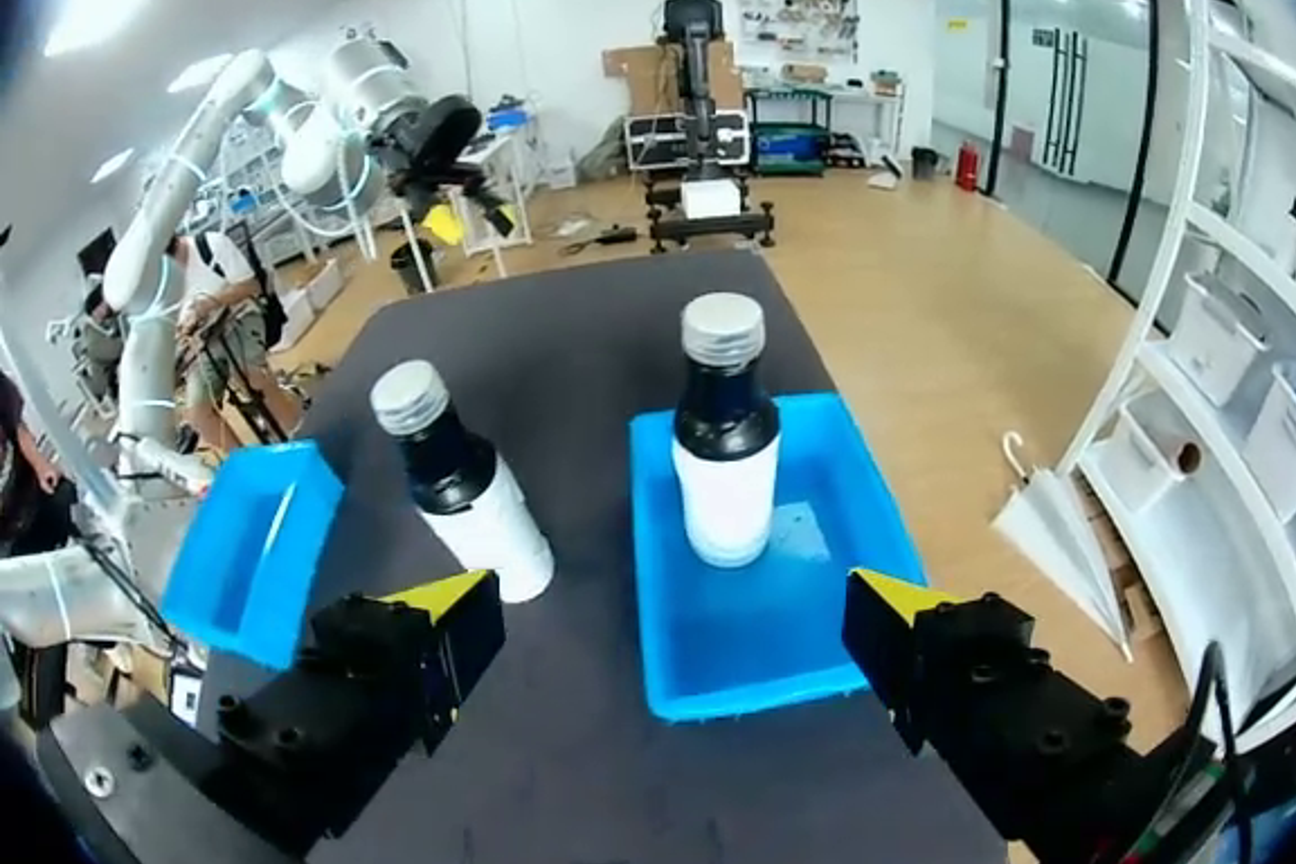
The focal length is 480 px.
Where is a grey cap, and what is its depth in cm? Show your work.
Location: (723, 325)
Edge pixels: (682, 329), (763, 329)
Size in the image = 763 - 682 = 81 px
Real size: about 3.9 cm
Depth = focal length * real size / size in the image = 480 * 3.9 / 81 = 23.1 cm
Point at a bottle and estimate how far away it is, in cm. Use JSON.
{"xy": [466, 493], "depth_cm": 24.6}
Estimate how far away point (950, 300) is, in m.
2.051
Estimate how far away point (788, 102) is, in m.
3.405
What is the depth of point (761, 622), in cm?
31.1
